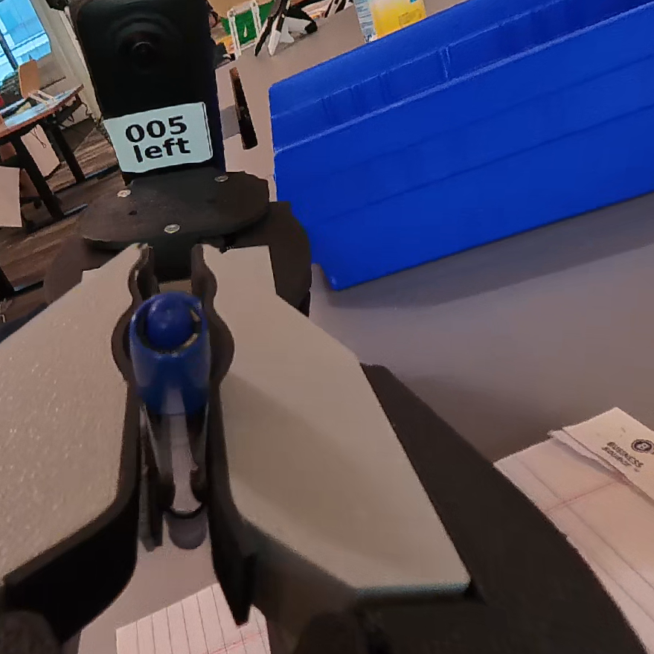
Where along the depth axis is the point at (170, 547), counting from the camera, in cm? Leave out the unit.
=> 24.9
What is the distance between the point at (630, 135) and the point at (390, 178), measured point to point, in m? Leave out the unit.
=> 0.120
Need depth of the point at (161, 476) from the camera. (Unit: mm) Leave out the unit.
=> 123
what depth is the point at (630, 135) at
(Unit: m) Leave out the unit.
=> 0.357
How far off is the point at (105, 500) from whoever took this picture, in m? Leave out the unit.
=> 0.069
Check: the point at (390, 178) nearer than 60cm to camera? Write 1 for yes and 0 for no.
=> 1
